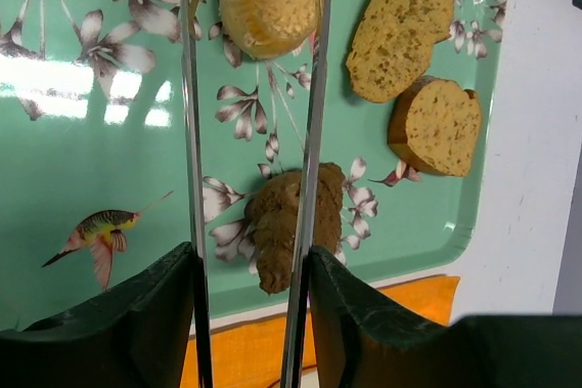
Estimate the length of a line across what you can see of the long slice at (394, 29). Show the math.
Real span: about 6.1 cm
Edge pixels: (365, 10), (432, 54)
Span in the image = sqrt((432 - 365)^2 + (54 - 10)^2) = 80 px
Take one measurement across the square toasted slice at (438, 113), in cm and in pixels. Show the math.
Real span: about 8.3 cm
Edge pixels: (423, 171), (447, 79)
Span in the image = sqrt((447 - 423)^2 + (171 - 79)^2) = 95 px
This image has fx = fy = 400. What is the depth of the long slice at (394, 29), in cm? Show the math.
Distance from the camera = focal length * real span / span in the image = 400 * 6.1 / 80 = 30.5 cm
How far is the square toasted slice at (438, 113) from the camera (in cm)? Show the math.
Distance from the camera = focal length * real span / span in the image = 400 * 8.3 / 95 = 34.9 cm
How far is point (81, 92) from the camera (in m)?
0.218
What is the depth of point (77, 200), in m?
0.227
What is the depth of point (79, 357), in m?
0.058
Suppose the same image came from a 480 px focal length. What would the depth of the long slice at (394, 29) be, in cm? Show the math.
Distance from the camera = focal length * real span / span in the image = 480 * 6.1 / 80 = 36.6 cm
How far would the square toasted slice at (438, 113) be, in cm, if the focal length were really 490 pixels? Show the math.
Distance from the camera = focal length * real span / span in the image = 490 * 8.3 / 95 = 42.8 cm
